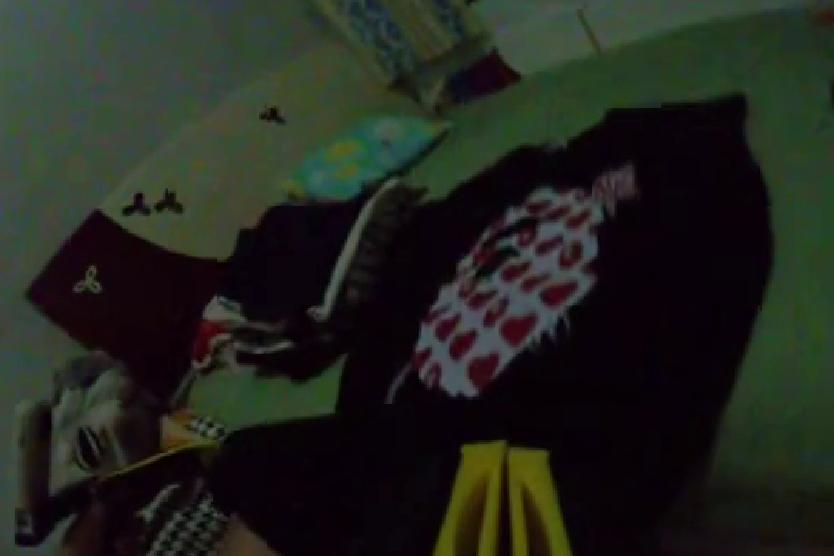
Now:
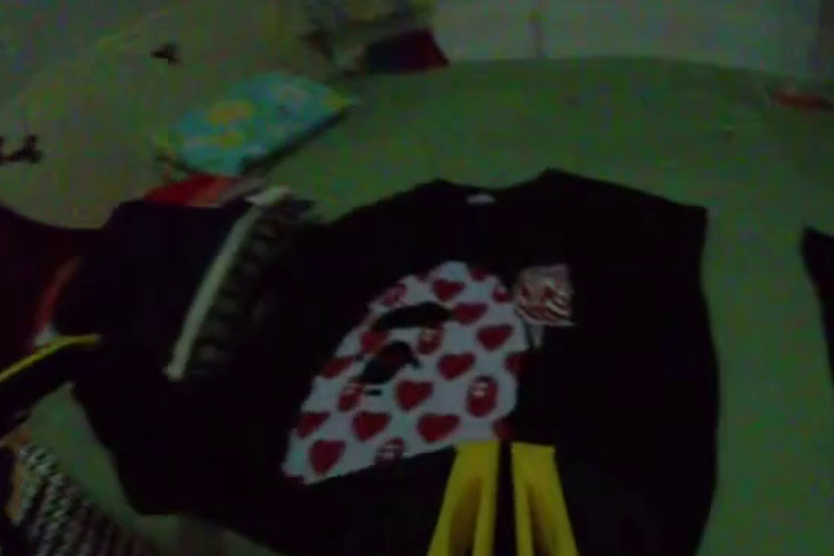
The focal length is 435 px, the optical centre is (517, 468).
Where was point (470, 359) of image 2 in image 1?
[560, 238]
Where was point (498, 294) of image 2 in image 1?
[579, 196]
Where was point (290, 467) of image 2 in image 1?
[420, 347]
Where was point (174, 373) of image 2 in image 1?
[324, 313]
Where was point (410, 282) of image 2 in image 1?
[510, 211]
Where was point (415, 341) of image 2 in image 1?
[516, 242]
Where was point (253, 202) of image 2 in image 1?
[375, 191]
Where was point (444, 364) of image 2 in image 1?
[540, 247]
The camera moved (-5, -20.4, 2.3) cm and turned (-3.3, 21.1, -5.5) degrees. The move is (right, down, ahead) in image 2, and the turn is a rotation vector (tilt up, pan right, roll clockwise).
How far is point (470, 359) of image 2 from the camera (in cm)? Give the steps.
In image 1: (560, 238)
Lens distortion: too large to triangulate
Estimated depth ≈ 45.6 cm
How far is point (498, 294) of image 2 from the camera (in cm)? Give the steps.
In image 1: (579, 196)
Lens distortion: too large to triangulate
Estimated depth ≈ 49.8 cm
